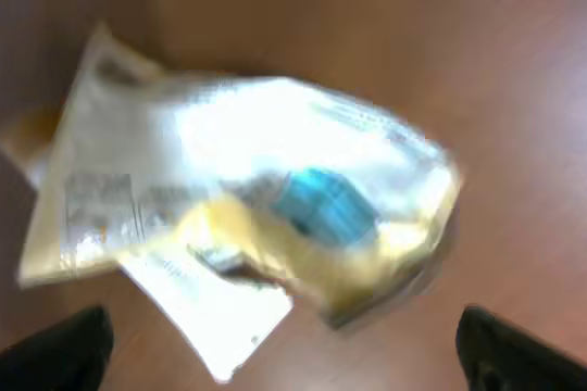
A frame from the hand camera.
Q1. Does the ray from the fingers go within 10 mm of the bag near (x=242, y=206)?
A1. no

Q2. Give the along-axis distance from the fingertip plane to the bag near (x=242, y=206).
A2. 86 mm

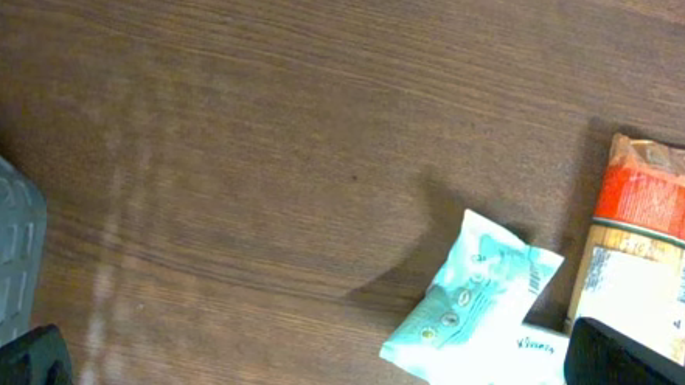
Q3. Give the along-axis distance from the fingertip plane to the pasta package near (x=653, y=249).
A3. 222 mm

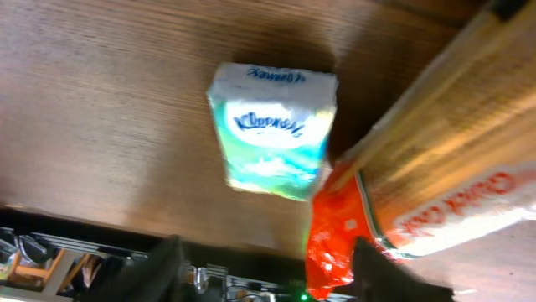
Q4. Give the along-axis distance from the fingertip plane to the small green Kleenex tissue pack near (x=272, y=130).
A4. 39 mm

